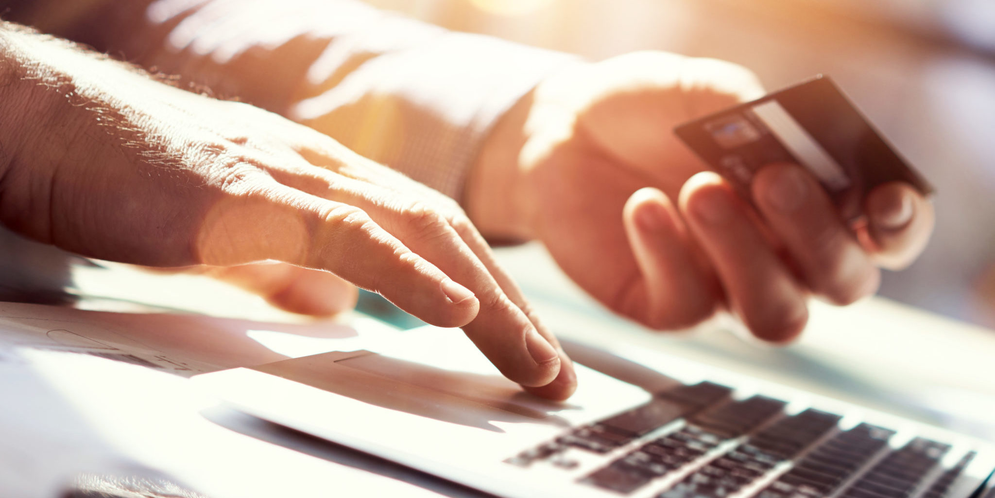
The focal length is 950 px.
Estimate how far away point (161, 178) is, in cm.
24.5
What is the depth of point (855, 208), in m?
0.332
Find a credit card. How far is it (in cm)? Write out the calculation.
Position in the image: (802, 142)
Edge pixels: (675, 129), (931, 186)
Span in pixels = √((931 − 675)² + (186 − 129)²) = 262 px
True span ≈ 8.6 cm
Distance from the camera = focal length × true span ÷ span in pixels = 950 × 8.6 ÷ 262 = 31.2 cm
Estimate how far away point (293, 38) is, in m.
0.437
